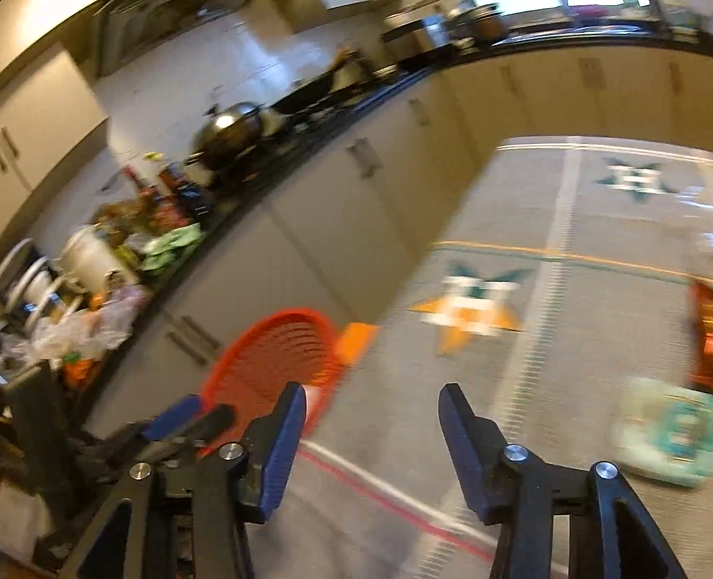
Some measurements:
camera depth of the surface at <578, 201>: 27.8 centimetres
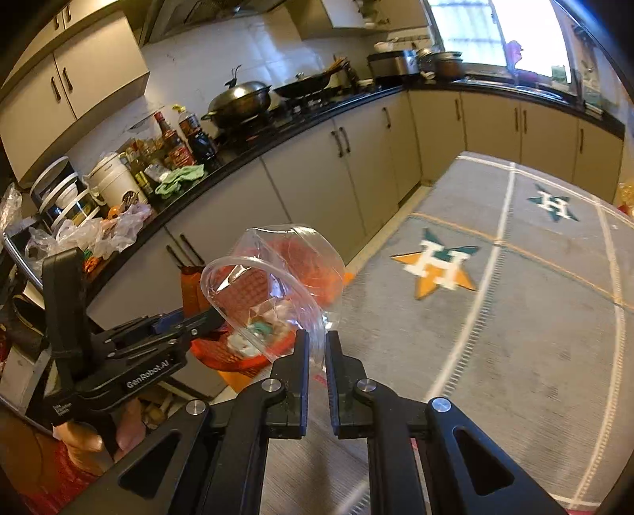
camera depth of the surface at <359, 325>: 22.8 centimetres
